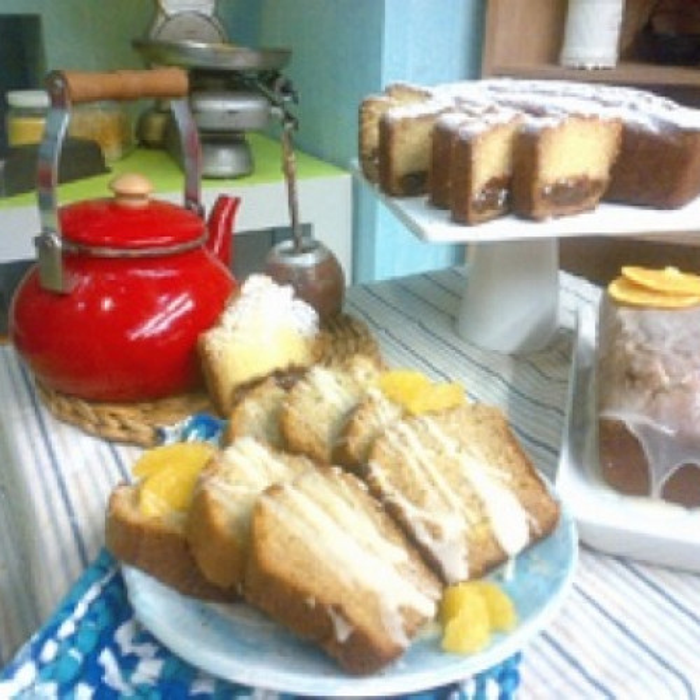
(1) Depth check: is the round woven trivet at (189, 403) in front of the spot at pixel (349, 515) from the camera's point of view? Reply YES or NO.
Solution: NO
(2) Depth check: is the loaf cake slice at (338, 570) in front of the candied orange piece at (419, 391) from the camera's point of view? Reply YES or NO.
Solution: YES
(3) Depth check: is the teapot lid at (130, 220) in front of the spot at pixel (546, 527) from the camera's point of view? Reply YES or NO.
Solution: NO
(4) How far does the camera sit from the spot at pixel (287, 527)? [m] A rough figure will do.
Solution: 0.73 metres
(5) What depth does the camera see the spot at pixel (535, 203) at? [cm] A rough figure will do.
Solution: 102 centimetres
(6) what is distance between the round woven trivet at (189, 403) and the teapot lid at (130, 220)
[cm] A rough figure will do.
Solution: 14 centimetres
